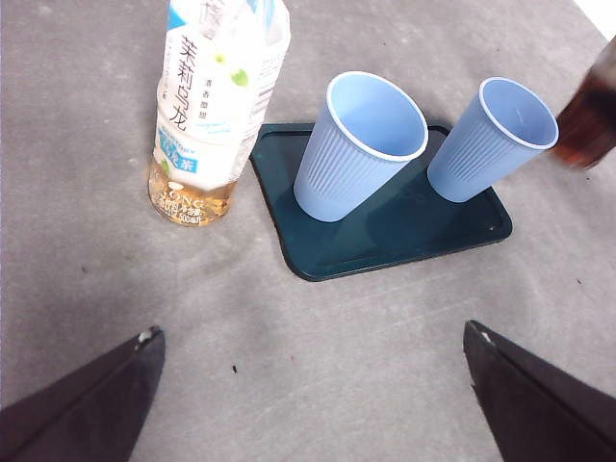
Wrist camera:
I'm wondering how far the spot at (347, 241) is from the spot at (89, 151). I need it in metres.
0.222 m
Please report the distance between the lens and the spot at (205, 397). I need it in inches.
11.3 in
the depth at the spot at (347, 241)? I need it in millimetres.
387 mm
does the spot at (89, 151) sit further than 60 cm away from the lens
no
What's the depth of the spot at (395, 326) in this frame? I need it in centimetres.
36.7 cm
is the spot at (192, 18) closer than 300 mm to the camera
yes
